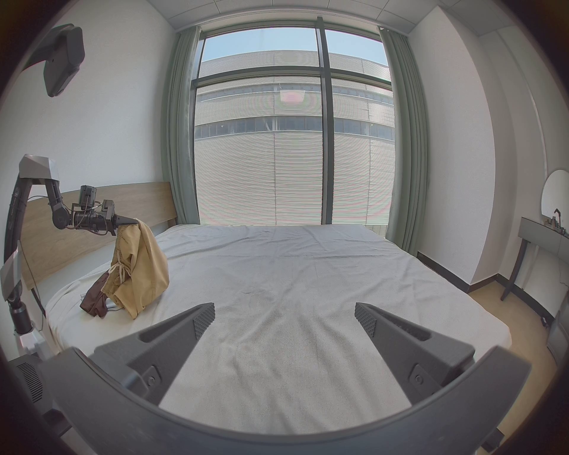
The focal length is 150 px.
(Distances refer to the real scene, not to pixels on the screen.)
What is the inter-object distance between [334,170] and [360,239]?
720 millimetres

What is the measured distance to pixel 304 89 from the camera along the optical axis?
4.173ft

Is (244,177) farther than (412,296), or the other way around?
(244,177)

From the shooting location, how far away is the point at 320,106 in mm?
1318

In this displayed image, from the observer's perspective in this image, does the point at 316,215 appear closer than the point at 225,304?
No

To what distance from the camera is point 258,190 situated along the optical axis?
1.53 m

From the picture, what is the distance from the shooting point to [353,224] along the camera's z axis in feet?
4.82

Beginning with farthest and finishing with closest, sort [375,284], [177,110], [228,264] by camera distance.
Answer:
[177,110] > [228,264] > [375,284]

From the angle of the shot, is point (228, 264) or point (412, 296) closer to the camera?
point (412, 296)

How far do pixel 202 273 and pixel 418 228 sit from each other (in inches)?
75.20

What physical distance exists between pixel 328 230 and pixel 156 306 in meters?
1.21

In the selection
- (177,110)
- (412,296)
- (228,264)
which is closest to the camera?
(412,296)

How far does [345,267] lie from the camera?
69.7cm

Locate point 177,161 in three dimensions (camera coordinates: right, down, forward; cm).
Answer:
(-108.1, -66.8, 128.2)

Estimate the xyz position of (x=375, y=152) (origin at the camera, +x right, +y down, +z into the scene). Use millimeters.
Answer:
(912, -748, 1313)

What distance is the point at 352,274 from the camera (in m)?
0.63

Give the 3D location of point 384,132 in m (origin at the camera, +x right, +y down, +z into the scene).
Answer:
(1.030, -0.978, 1.246)

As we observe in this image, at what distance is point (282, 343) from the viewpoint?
337mm

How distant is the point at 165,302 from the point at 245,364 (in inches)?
15.57

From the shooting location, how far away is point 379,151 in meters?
1.30

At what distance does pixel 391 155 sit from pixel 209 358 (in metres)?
1.96

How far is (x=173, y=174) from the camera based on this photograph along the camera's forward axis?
131.7 centimetres

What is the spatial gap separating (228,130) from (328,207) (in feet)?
4.25
